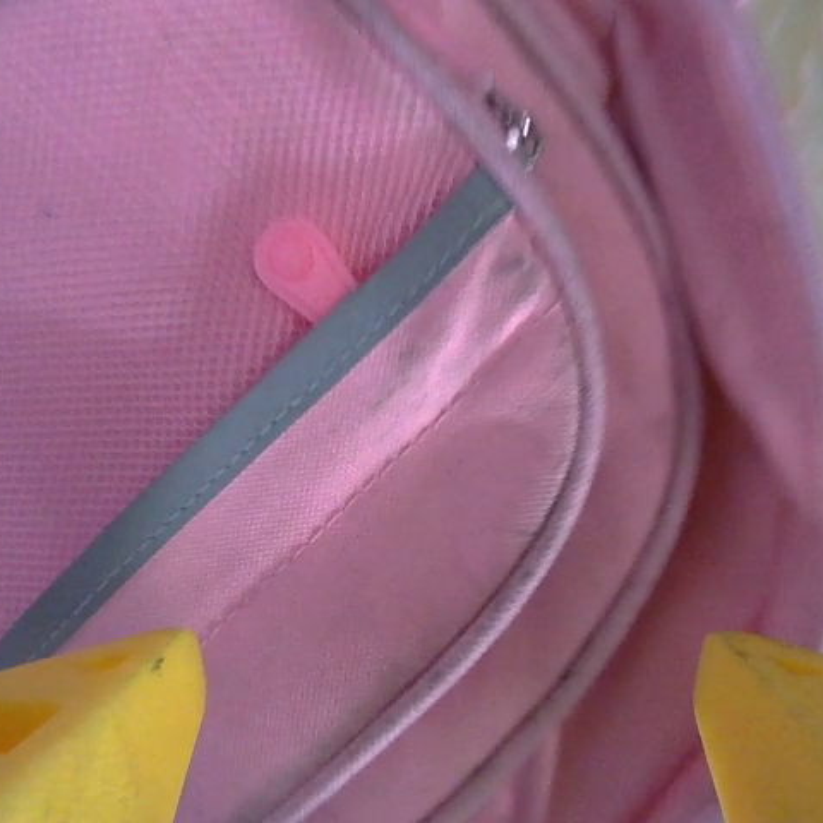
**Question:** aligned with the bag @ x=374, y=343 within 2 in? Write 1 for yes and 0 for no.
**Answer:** 1

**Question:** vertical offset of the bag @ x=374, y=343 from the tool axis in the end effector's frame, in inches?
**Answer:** 1.0 in up

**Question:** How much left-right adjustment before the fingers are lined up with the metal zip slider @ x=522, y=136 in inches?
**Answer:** 0.5 in to the right

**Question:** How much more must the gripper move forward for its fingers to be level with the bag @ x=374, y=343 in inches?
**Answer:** 1.5 in

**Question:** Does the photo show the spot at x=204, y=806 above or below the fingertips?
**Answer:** below

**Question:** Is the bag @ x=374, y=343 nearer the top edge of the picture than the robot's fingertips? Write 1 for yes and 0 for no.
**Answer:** 1

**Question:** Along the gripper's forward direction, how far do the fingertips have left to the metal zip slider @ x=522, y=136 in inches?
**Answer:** 2.2 in

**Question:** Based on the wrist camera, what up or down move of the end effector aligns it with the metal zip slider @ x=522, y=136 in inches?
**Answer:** 2.3 in up

